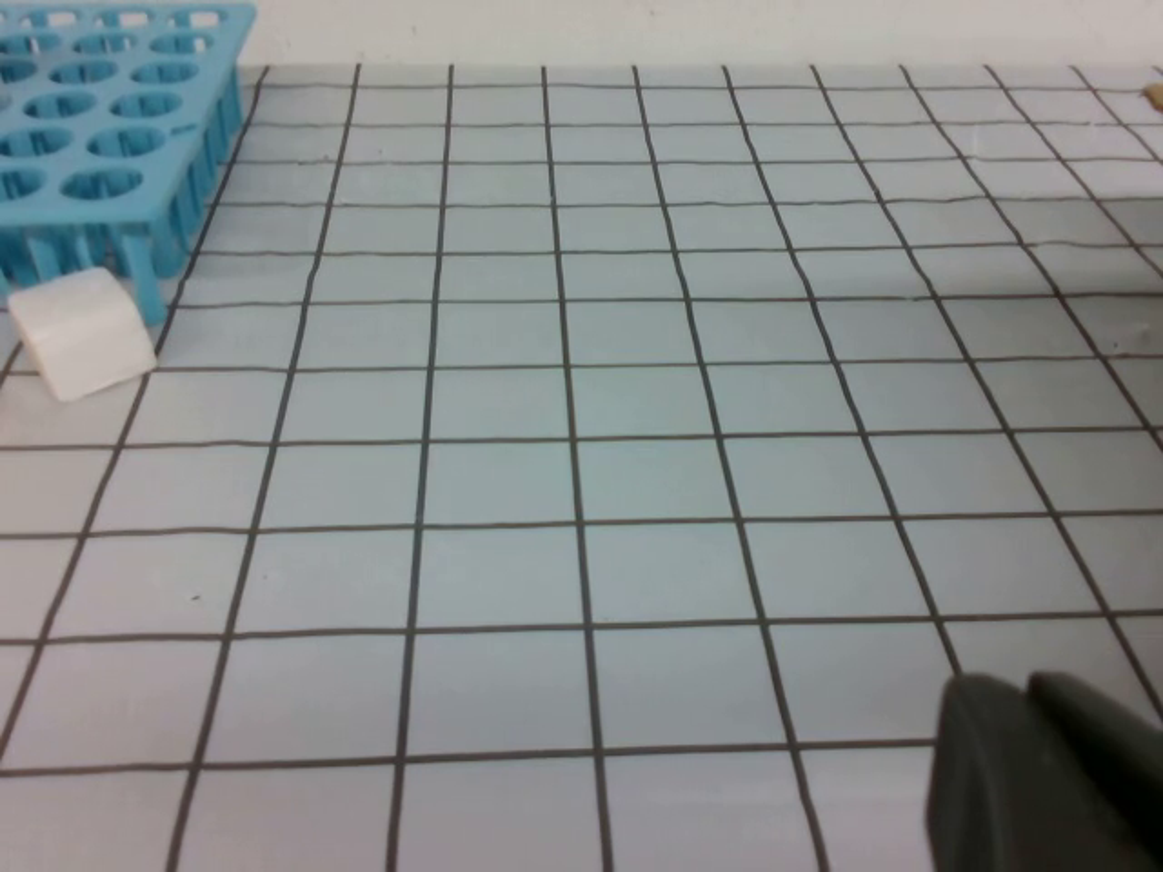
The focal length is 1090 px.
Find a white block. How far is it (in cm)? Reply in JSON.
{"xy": [79, 322], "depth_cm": 35.9}
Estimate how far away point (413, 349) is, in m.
0.401
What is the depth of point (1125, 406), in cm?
39.3
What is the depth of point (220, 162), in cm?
49.8
